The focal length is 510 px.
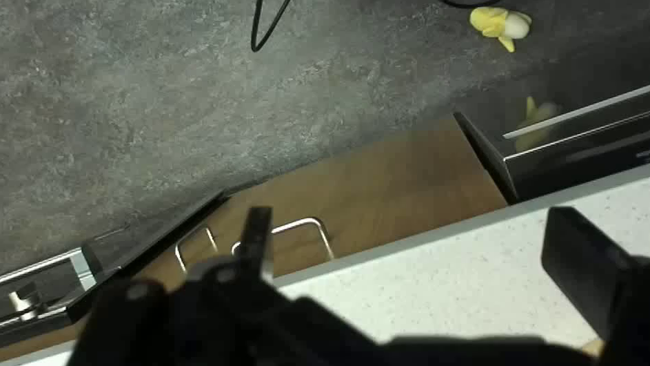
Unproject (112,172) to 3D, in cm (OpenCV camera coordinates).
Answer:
(-59.2, -3.0, 139.2)

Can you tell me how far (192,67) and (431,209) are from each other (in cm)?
95.8

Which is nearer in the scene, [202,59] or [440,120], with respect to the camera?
[440,120]

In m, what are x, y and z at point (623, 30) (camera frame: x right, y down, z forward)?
(0.641, -0.328, 1.096)

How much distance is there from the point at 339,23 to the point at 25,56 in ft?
2.869

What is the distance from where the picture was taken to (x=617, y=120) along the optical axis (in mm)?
410

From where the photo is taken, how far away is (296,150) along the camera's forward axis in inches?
50.88

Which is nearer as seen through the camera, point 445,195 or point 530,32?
point 445,195

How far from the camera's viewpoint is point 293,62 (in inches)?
48.70

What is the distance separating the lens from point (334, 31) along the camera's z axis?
1202 mm

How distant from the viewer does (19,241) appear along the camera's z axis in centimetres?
149.8

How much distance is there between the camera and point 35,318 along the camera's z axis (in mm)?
659

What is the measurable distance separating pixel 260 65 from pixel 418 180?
738 millimetres

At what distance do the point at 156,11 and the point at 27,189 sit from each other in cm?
65.9

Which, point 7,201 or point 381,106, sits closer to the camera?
point 381,106

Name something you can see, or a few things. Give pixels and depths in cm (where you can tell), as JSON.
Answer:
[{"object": "silver handle", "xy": [294, 224]}, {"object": "yellow toy", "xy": [500, 26], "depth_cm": 110.7}]

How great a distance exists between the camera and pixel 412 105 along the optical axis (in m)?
1.217

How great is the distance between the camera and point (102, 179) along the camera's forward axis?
1402 mm
